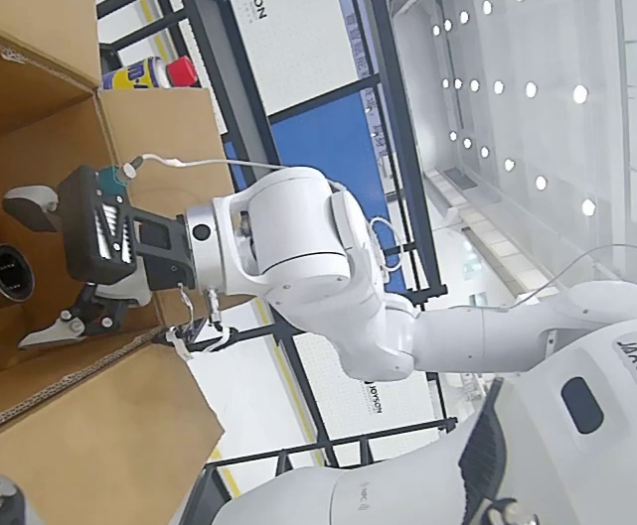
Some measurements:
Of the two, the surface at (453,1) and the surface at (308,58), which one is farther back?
The surface at (453,1)
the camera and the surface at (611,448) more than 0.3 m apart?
Yes
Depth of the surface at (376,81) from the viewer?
3.04 m
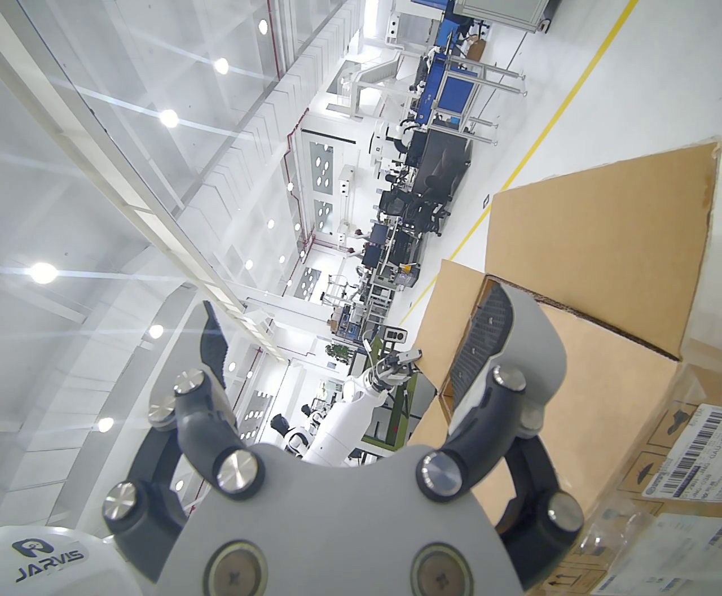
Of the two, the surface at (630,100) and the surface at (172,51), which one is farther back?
The surface at (172,51)
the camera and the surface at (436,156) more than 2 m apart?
Yes
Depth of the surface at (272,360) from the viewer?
7.33 m
